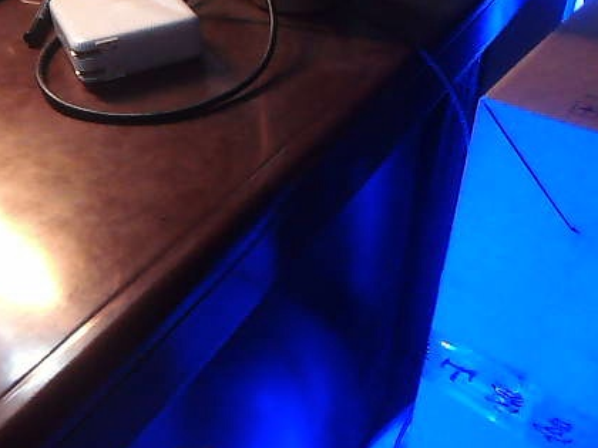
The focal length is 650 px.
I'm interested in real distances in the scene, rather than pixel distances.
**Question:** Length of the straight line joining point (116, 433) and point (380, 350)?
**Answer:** 720 millimetres.

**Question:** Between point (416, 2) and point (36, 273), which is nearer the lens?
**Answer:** Point (36, 273).

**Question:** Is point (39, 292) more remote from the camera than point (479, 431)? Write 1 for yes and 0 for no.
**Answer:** 0

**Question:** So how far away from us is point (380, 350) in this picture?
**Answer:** 932 millimetres.

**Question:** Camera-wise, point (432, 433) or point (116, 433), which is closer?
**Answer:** Point (116, 433).

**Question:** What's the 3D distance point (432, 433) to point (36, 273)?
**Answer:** 311 millimetres.

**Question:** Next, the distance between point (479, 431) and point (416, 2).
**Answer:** 298 millimetres.

